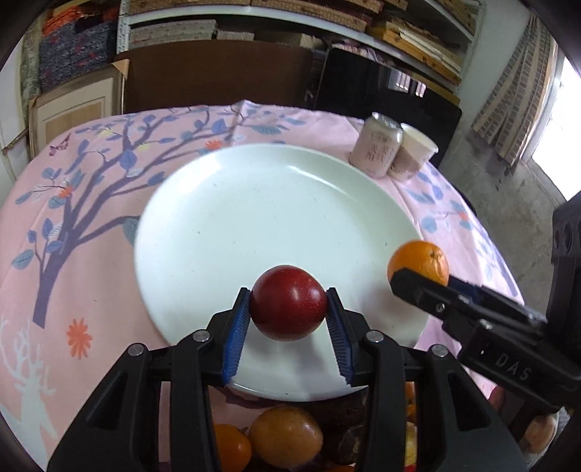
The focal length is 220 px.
Would a 2in slot accommodate the dark fruit located at (287,300) widthwise? Return a boolean.

True

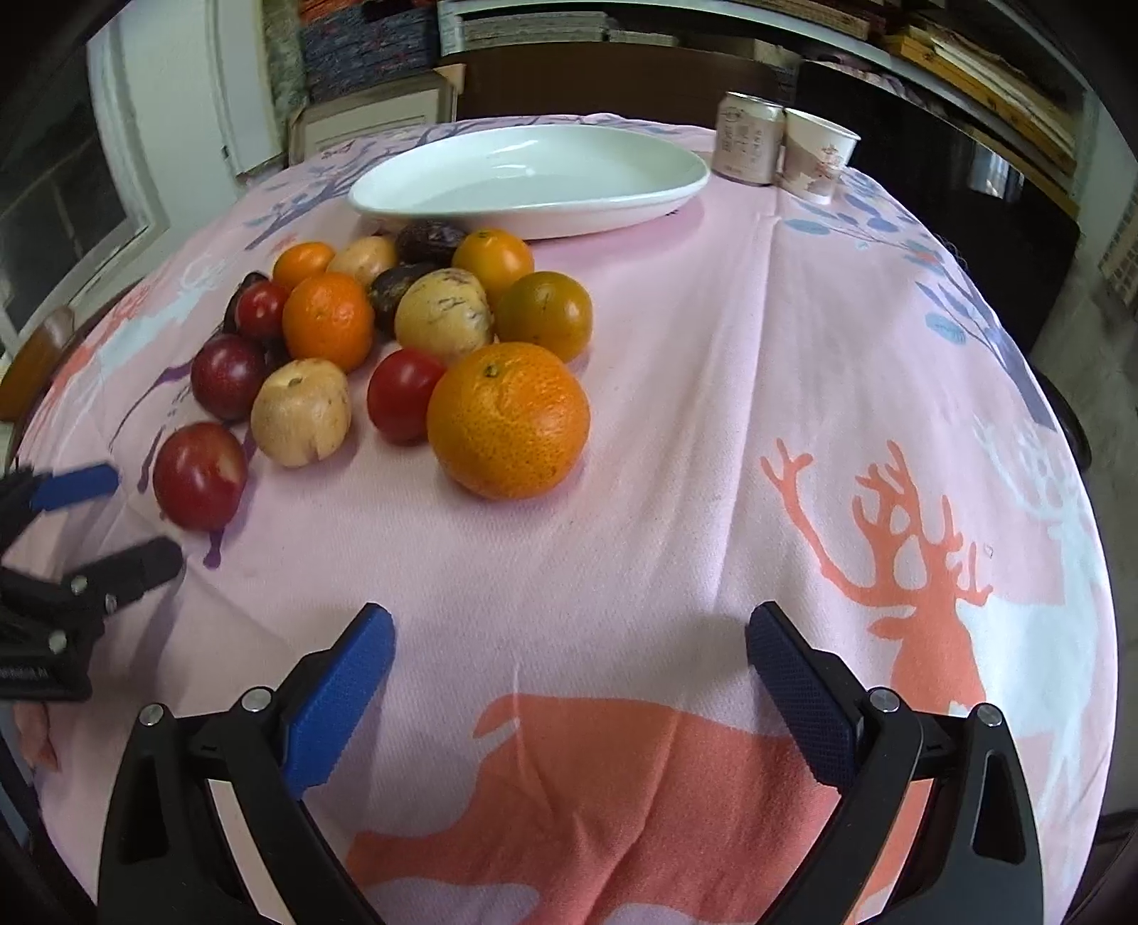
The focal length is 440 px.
Would a 3.1in slot accommodate the large yellow-orange fruit located at (507,413) widthwise? Return a boolean.

True

